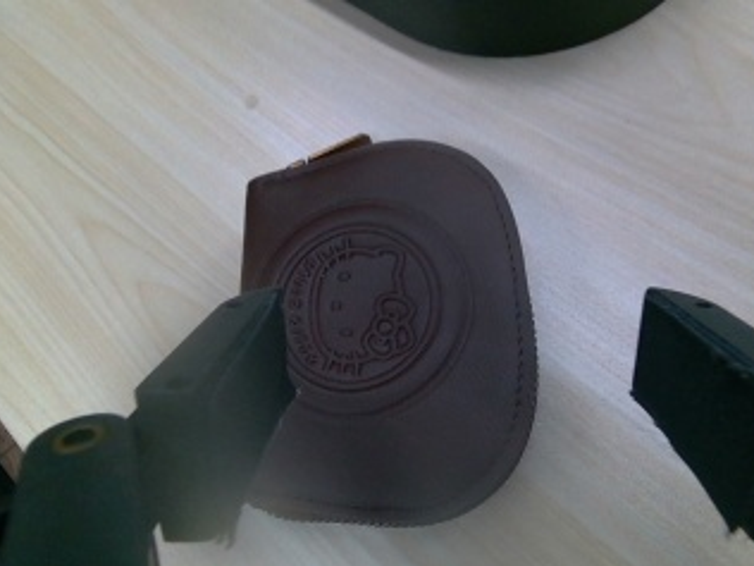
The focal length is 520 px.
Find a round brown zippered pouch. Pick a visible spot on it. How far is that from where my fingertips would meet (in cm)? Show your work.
Where the fingertips would meet: at (457, 316), depth ≈ 11.2 cm
Round brown zippered pouch: at (385, 240), depth ≈ 14.8 cm
Ahead = object depth − fingertip depth = 14.8 − 11.2 = 3.6 cm
Right of the fingertips ≈ -1.8 cm
Down from the fingertips ≈ -2.0 cm
Distance = √(ahead² + right² + down²) = √(3.6² + (-1.8)² + (-2.0)²) = 4.5 cm
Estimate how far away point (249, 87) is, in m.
0.21
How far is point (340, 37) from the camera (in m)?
0.20
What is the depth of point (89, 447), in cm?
6.3
